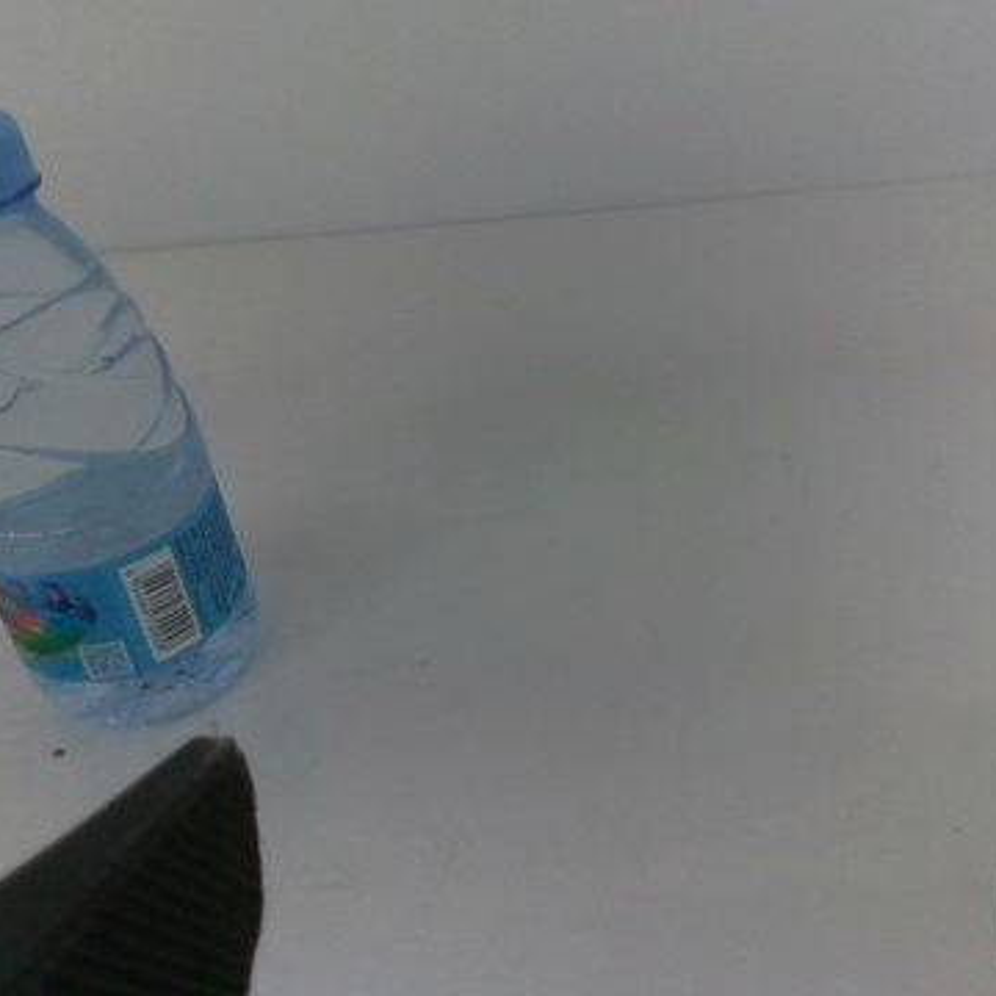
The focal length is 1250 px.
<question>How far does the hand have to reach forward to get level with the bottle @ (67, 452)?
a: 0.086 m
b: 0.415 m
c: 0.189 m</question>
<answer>c: 0.189 m</answer>
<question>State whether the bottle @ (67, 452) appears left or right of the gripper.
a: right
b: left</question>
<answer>b: left</answer>
